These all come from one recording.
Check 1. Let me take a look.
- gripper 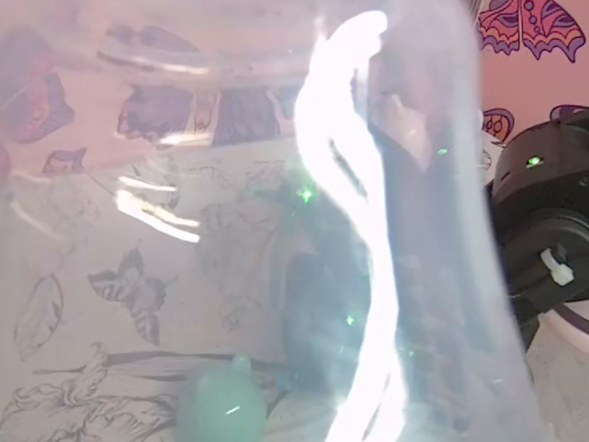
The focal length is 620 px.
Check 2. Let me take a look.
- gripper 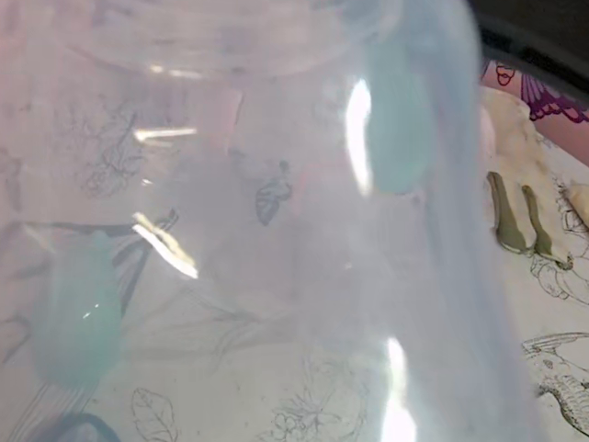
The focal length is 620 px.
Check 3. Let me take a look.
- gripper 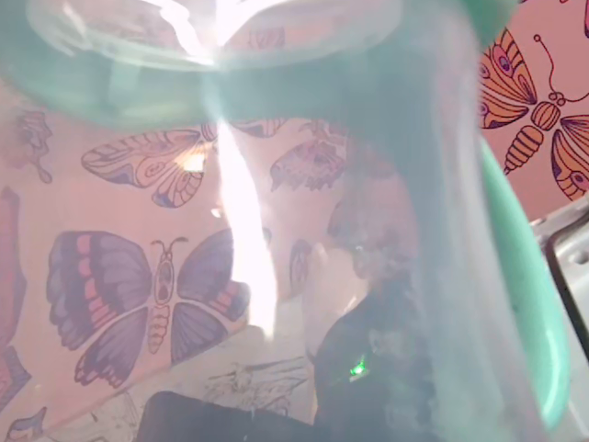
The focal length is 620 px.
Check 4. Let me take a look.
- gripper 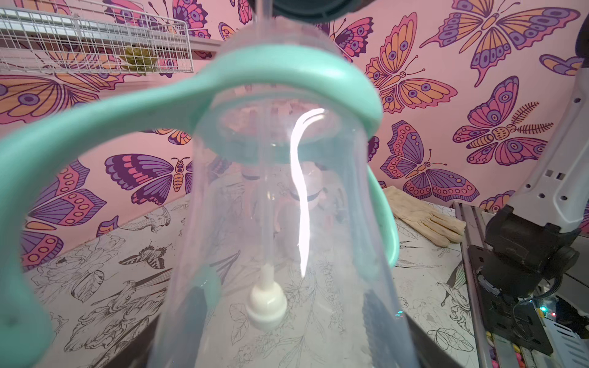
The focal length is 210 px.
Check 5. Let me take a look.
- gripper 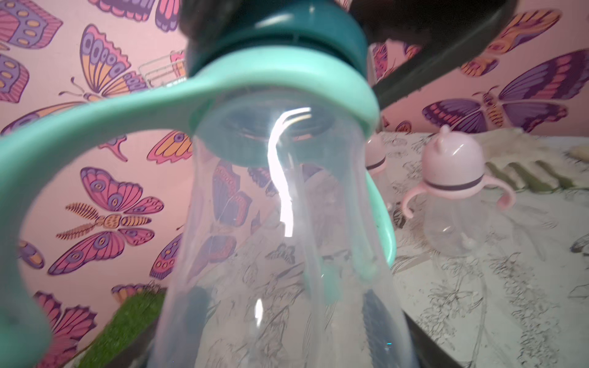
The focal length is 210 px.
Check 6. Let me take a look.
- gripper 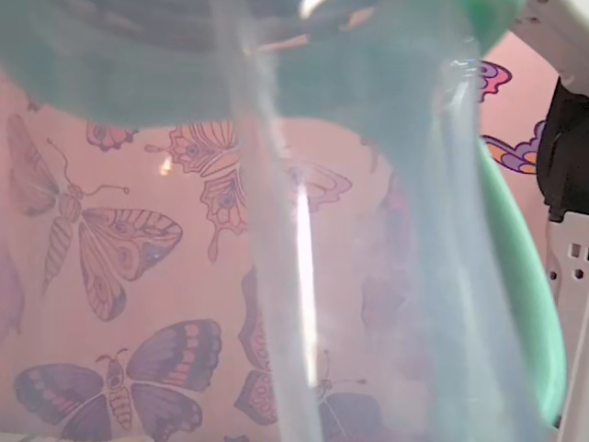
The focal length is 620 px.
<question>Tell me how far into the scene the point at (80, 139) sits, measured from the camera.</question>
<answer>Approx. 7.0 centimetres</answer>
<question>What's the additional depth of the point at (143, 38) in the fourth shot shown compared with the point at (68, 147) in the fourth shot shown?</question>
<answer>Approx. 43.2 centimetres</answer>
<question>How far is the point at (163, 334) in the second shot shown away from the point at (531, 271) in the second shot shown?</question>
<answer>Approx. 56.1 centimetres</answer>
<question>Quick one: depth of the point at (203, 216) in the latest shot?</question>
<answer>Approx. 7.3 centimetres</answer>
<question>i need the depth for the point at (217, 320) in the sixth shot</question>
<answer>Approx. 7.3 centimetres</answer>
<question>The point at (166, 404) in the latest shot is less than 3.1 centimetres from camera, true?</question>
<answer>No</answer>
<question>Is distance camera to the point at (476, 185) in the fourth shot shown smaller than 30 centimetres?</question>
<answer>No</answer>
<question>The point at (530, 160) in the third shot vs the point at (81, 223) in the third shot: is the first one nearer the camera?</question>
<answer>No</answer>
